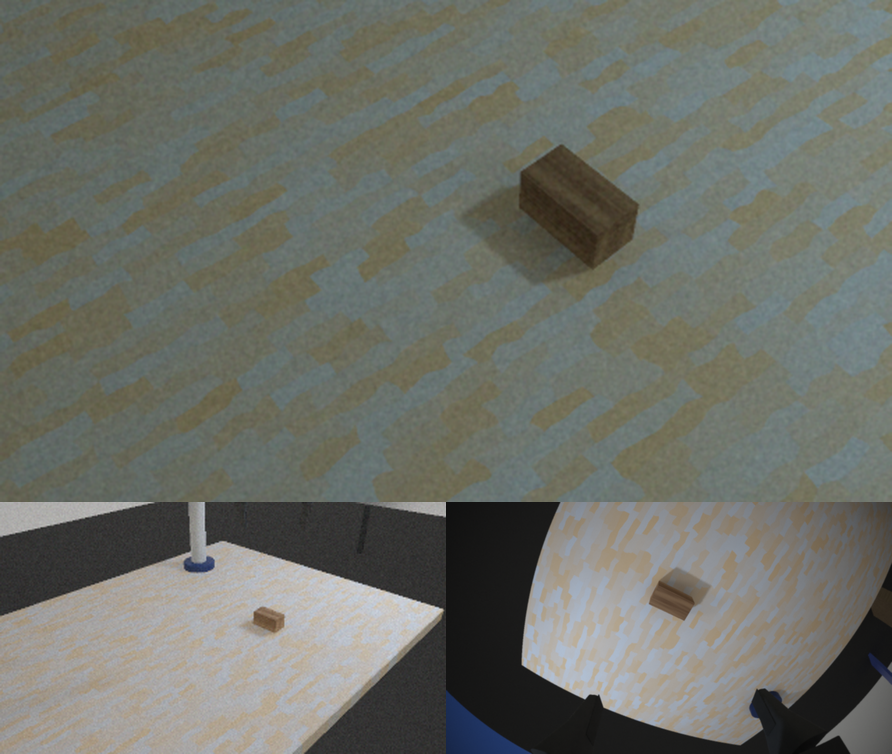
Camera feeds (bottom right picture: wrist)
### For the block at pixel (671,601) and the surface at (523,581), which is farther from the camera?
The surface at (523,581) is farther.

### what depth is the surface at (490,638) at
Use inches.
The surface at (490,638) sits about 51.1 in away.

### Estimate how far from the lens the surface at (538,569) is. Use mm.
About 257 mm from the camera.

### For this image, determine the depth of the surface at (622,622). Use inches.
The surface at (622,622) sits about 12.1 in away.

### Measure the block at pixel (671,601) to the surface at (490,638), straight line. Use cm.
Straight line: 211.0 cm.

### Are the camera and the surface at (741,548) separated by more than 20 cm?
Yes.

